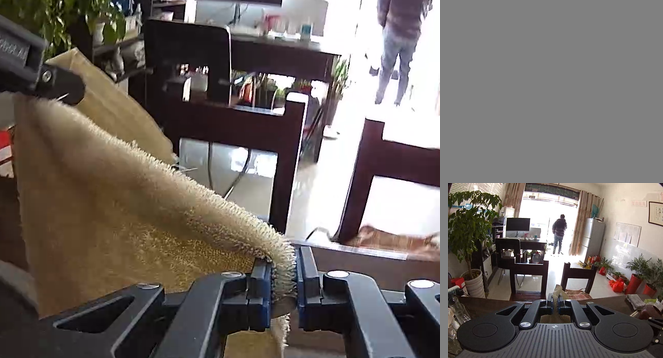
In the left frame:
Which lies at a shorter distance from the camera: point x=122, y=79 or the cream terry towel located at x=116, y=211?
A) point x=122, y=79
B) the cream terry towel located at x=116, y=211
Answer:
B
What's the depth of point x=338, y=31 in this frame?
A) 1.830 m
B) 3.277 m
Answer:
B
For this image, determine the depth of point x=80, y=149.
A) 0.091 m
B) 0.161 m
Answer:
B
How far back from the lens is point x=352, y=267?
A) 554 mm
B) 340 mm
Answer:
A
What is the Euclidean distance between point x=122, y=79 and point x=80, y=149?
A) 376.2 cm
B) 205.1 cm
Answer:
B
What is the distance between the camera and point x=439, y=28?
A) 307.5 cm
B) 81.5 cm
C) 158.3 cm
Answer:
A
